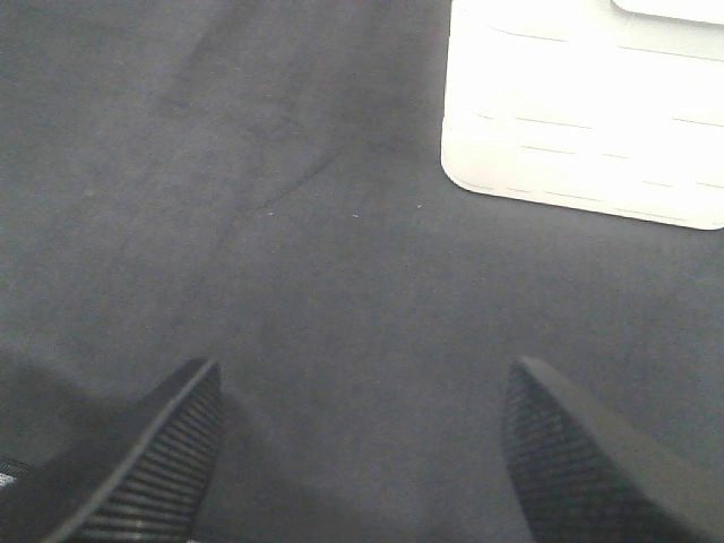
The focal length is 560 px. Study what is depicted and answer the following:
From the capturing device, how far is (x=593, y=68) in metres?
0.303

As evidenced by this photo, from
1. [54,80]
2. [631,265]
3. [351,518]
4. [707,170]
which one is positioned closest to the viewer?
[351,518]

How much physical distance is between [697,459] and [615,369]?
2.42 inches

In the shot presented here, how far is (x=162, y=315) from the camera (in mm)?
363

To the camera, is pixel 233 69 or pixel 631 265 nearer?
pixel 631 265

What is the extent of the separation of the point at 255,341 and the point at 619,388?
0.221 metres

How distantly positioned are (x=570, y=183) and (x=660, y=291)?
91 mm

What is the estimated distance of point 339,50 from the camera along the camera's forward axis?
1.684ft

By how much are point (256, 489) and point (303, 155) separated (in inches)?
9.60

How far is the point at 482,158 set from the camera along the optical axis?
1.260ft

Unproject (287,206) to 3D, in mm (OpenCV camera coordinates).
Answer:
(-54, -33, 413)

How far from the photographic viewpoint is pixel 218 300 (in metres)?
0.369

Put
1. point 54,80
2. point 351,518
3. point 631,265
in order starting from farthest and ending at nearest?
1. point 54,80
2. point 631,265
3. point 351,518

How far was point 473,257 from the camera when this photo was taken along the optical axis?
39.0 cm

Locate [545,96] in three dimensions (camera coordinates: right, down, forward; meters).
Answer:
(0.105, -0.089, 0.326)

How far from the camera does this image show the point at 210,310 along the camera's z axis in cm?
36.5

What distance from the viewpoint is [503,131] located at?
35.7 centimetres

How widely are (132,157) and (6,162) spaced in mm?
94

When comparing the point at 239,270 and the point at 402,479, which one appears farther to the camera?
the point at 239,270

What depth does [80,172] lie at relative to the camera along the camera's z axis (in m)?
0.428

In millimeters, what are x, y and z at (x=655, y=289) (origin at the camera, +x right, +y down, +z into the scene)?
(194, 25, 376)

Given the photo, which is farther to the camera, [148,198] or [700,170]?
[148,198]

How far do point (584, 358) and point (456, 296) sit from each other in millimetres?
85
